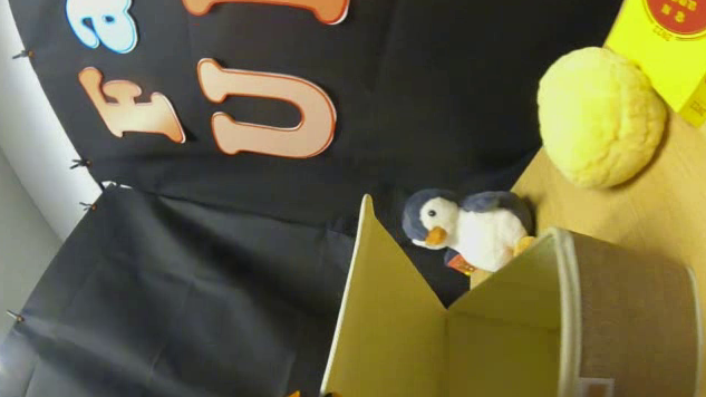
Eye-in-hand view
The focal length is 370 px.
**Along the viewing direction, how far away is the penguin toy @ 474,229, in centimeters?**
52.0 centimeters

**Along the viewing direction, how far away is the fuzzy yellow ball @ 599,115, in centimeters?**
28.1 centimeters

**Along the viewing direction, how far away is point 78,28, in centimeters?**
59.0 centimeters

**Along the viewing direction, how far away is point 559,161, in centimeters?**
35.6 centimeters

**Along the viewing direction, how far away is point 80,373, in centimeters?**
64.1 centimeters

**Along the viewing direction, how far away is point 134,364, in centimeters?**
71.1 centimeters

